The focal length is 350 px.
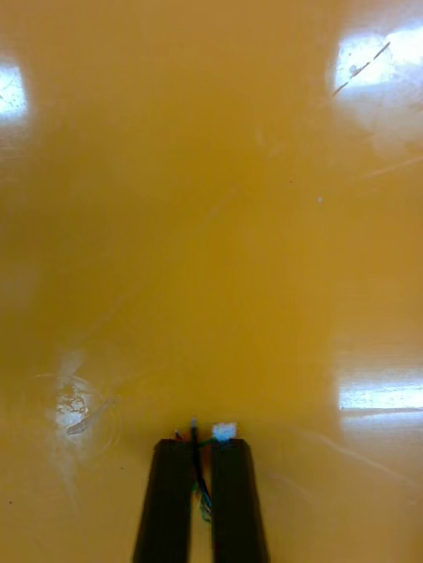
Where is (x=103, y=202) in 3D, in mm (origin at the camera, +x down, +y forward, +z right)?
(-19, 83, -24)

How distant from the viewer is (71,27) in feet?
0.235

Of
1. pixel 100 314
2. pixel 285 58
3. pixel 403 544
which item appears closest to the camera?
pixel 285 58

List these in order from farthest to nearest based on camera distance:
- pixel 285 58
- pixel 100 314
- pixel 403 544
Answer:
pixel 403 544
pixel 100 314
pixel 285 58

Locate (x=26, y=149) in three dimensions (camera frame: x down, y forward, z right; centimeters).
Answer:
(-3.1, 8.0, -4.1)

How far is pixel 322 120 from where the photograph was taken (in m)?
0.076

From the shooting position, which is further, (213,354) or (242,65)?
(213,354)

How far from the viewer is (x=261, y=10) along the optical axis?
0.070 metres

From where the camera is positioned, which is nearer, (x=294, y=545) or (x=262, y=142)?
(x=262, y=142)

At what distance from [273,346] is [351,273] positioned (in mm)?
28

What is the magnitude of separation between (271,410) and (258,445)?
0.045ft

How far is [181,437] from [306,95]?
98 mm

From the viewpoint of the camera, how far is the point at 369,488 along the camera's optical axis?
111 millimetres

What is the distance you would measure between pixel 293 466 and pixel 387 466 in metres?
0.029

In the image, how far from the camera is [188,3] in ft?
0.228

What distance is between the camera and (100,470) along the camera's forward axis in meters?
0.112

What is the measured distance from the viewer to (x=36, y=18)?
7.1 centimetres

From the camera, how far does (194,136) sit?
0.078 meters

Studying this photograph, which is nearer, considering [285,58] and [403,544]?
[285,58]

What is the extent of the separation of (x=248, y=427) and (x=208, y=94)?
0.296ft

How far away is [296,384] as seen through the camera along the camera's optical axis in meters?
0.099

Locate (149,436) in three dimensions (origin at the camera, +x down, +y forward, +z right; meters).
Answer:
(0.048, 0.106, -0.017)

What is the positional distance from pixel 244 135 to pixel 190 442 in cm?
8.6
